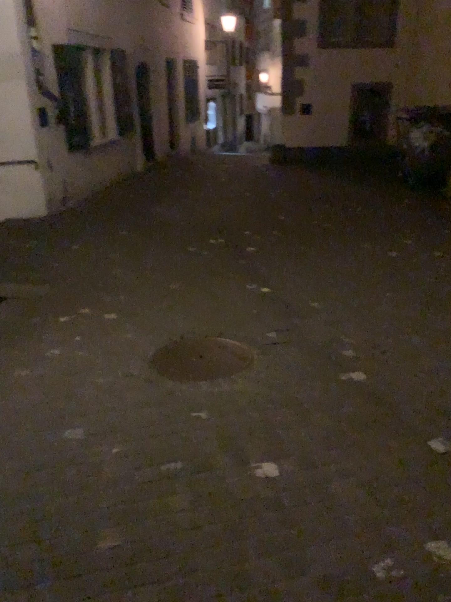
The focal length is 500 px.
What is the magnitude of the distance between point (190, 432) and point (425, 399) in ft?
4.32

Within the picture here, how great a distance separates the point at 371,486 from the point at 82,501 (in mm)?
1192

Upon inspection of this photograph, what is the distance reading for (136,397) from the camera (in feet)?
9.51

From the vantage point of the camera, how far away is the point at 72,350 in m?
3.63

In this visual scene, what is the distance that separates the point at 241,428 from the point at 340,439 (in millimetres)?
492

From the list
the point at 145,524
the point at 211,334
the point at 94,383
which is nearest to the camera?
the point at 145,524

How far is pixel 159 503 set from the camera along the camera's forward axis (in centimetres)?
202

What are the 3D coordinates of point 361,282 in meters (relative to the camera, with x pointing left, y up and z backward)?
(-1.30, 0.12, -4.73)

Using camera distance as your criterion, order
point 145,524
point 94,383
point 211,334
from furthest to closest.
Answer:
point 211,334 → point 94,383 → point 145,524

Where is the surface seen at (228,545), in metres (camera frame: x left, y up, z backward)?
(-0.01, -0.90, -1.79)

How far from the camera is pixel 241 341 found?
3680mm

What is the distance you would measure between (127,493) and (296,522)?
27.4 inches

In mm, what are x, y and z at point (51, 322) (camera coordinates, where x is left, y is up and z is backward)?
(1467, -235, -4254)

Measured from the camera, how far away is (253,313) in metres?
4.21

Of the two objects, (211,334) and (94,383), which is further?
(211,334)

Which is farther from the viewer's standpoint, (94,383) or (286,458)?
(94,383)

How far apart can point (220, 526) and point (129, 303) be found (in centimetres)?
294

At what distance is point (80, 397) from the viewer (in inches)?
115

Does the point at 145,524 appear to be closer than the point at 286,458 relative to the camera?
Yes

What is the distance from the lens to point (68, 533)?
6.13 feet

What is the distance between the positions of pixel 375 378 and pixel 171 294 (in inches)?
90.5

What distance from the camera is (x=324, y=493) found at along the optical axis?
2.06m

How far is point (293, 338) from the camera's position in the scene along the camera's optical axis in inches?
144
